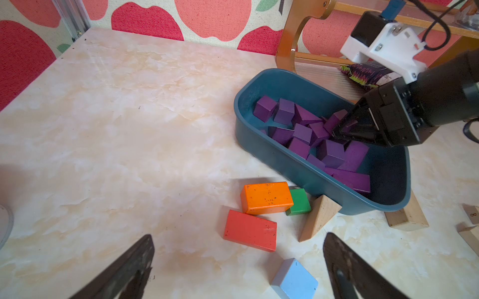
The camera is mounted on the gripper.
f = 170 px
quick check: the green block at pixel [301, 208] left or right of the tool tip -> Right
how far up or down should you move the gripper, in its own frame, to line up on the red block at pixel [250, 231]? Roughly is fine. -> 8 cm down
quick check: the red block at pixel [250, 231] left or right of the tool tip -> Right
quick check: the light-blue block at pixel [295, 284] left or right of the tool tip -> Right
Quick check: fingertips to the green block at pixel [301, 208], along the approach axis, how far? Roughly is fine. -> 10 cm
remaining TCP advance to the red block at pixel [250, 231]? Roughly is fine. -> 7 cm
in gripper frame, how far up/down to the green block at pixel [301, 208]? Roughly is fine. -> 8 cm down
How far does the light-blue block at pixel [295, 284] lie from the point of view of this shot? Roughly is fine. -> 16 cm
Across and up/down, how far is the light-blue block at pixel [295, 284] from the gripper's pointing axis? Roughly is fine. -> 6 cm to the right, then 10 cm down
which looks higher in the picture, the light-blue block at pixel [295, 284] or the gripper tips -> The gripper tips
